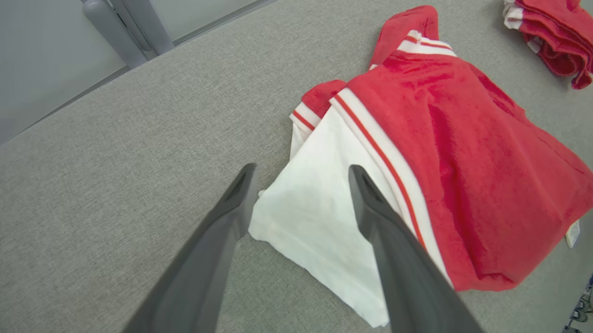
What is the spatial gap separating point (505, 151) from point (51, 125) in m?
0.358

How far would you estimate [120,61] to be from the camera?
1.575 ft

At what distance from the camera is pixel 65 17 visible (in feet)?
1.161

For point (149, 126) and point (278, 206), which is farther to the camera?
point (149, 126)

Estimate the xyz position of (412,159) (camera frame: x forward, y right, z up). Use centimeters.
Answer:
(15.2, 7.9, 0.0)

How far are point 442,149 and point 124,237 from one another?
0.238 m

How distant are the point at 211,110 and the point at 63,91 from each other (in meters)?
0.481

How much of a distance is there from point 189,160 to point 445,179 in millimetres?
195

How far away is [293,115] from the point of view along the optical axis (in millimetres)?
190

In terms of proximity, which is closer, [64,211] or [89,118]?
[64,211]

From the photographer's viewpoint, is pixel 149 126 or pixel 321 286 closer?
pixel 321 286

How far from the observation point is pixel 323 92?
0.586 ft

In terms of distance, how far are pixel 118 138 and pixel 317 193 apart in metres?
0.172

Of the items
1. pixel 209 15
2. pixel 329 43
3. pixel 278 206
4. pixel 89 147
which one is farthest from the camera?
pixel 209 15

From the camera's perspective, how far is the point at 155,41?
0.477m

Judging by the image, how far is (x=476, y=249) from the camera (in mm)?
151

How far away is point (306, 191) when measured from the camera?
6.25 inches

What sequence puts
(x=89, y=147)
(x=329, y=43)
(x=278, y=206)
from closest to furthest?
(x=278, y=206), (x=89, y=147), (x=329, y=43)

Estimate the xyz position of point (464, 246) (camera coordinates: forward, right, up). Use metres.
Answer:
(0.155, 0.118, -0.061)

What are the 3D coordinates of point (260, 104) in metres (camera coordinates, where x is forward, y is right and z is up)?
(0.210, -0.033, 0.051)

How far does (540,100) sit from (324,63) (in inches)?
11.12

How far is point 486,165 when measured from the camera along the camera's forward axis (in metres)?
0.149

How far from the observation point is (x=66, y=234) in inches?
6.25
